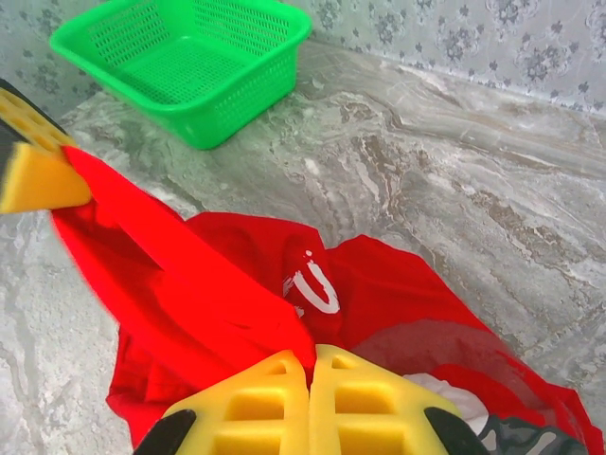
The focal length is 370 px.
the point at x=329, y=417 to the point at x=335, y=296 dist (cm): 25.2
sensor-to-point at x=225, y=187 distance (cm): 46.7
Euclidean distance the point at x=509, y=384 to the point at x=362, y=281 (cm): 13.3
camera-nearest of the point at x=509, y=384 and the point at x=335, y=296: point at x=509, y=384
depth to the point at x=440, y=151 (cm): 46.0
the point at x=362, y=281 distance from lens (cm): 33.0
